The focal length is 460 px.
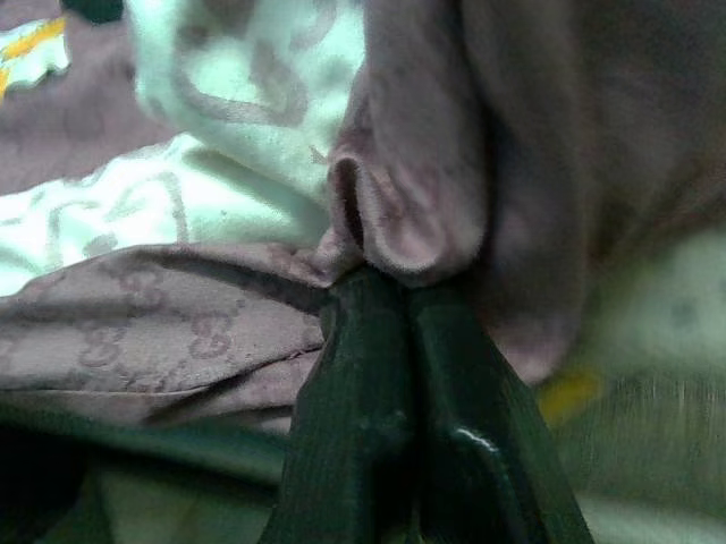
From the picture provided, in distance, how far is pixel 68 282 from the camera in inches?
4.38

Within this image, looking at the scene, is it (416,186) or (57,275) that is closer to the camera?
(416,186)

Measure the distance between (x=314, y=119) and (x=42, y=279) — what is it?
7.9 centimetres

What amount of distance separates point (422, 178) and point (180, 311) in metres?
0.07

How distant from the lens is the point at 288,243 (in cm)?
10.9

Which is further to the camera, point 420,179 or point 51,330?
point 51,330

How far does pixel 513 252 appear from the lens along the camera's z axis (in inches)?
3.14

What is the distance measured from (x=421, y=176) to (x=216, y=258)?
0.05 meters

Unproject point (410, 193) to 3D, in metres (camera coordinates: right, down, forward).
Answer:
(0.008, -0.012, 0.075)

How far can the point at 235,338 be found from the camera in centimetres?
10.5

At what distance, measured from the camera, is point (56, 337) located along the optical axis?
0.11 metres

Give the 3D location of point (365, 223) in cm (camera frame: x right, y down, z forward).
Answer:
(0.1, -0.7, 7.6)

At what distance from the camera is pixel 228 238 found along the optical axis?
11.4 centimetres

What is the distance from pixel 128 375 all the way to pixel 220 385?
0.02 m

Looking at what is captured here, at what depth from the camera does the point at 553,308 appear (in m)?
0.09

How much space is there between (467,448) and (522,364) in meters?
0.04

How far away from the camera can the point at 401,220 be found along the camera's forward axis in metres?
0.08

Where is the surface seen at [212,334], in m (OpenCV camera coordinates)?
(-0.034, 0.015, 0.107)

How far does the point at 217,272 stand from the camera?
107mm
